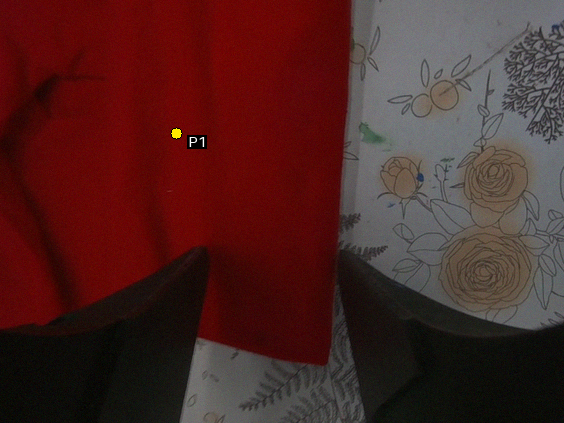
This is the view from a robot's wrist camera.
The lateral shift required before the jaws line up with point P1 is 44 mm to the left.
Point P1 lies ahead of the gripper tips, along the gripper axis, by 49 mm.
